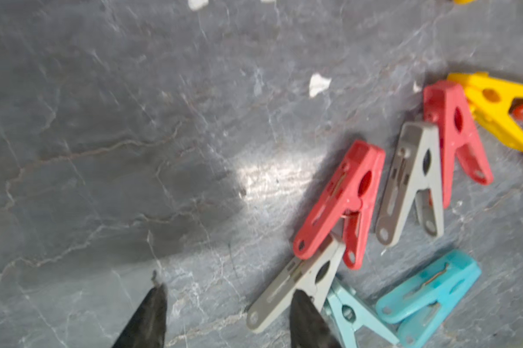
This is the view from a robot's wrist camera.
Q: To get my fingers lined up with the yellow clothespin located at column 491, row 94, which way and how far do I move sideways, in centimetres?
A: 12.1 cm to the right
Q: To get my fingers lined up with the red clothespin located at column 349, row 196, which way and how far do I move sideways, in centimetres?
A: 5.3 cm to the right
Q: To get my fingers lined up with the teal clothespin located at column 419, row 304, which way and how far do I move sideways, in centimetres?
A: 9.9 cm to the right
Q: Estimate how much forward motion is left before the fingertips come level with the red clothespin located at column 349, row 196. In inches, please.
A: 1.5 in
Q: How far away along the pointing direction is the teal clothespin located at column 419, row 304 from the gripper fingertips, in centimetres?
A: 3.3 cm
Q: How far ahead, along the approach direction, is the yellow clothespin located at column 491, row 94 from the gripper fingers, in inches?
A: 2.5 in
